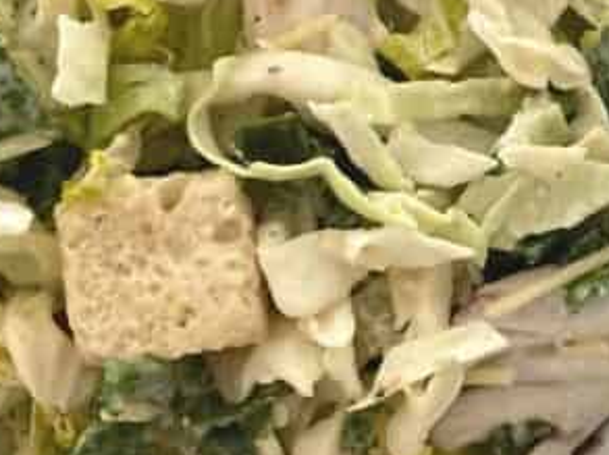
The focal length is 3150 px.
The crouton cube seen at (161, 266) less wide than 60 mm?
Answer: Yes.
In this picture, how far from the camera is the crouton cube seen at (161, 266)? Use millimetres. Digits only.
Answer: 406
